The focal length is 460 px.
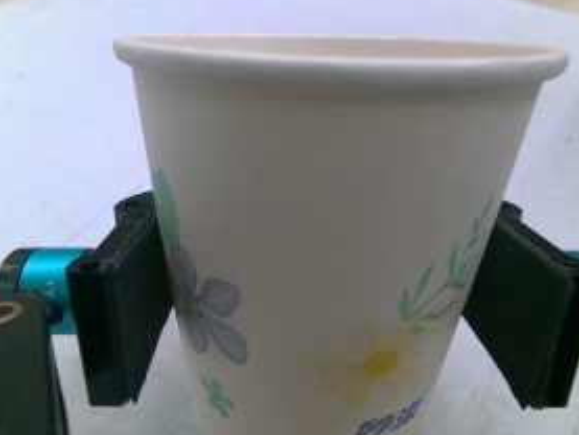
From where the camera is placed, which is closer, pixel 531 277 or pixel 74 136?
pixel 531 277

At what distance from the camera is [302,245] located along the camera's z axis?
63 millimetres

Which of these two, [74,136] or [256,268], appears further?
[74,136]

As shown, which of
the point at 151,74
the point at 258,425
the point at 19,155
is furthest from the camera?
the point at 19,155

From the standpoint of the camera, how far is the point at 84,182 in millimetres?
175

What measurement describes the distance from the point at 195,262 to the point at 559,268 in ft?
0.188

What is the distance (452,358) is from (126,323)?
0.323 ft

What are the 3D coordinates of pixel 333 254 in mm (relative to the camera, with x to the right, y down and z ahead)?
(6, 5, 64)

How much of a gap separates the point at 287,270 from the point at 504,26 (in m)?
0.315

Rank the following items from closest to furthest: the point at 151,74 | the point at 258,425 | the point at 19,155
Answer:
the point at 151,74 → the point at 258,425 → the point at 19,155

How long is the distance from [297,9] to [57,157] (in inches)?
7.78

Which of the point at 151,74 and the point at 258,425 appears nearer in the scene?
the point at 151,74

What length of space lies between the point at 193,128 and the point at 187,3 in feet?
0.929

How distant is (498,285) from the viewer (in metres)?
0.086

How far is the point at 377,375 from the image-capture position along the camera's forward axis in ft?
0.251

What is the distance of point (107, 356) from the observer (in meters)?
0.073

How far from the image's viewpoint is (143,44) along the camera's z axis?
61 mm

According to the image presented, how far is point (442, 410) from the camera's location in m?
0.123

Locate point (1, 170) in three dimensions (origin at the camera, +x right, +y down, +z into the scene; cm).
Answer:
(-11.6, -1.9, 17.7)

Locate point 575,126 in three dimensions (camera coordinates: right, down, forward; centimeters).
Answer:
(14.0, -4.5, 22.6)

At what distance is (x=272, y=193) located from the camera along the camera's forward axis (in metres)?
0.060

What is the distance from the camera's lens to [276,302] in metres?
0.069
